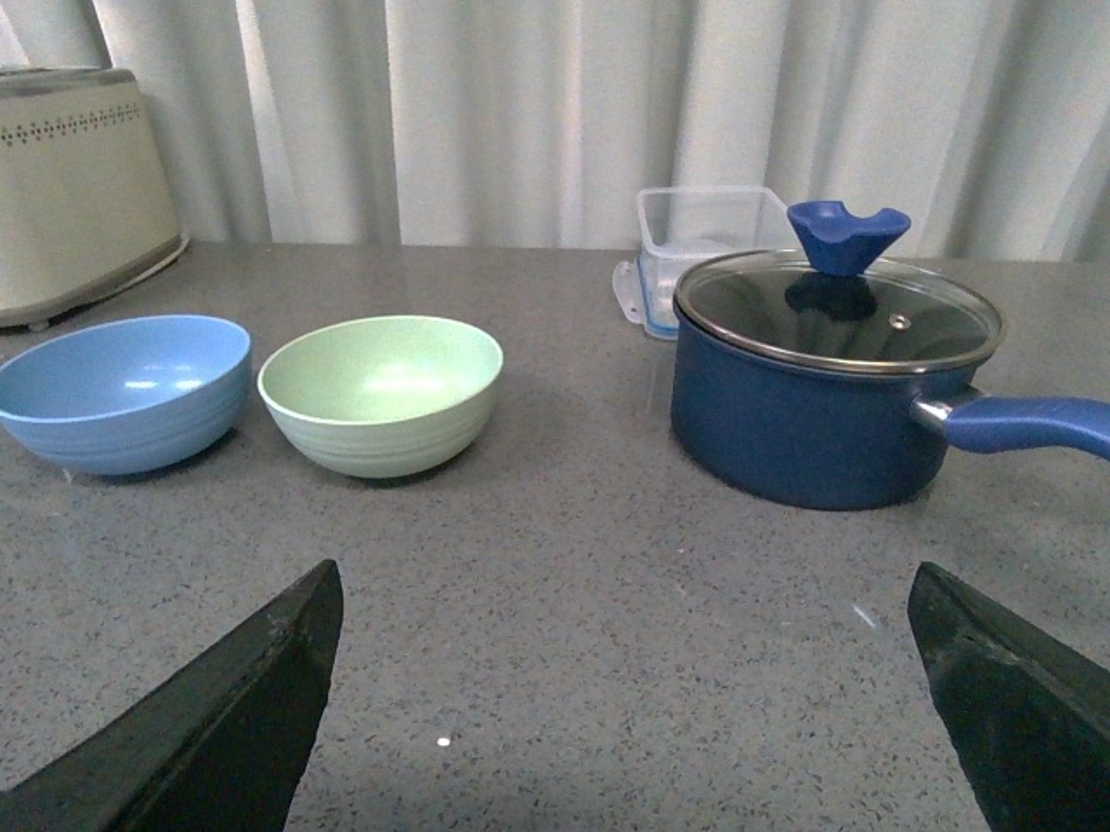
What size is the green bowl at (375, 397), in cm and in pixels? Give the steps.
Real size: about 12.4 cm
Edge pixels: (262, 396), (495, 396)
Size in the image = 495 - 262 = 233 px
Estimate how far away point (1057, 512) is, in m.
0.369
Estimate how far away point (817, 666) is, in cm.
28.0
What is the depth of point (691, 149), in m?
0.699
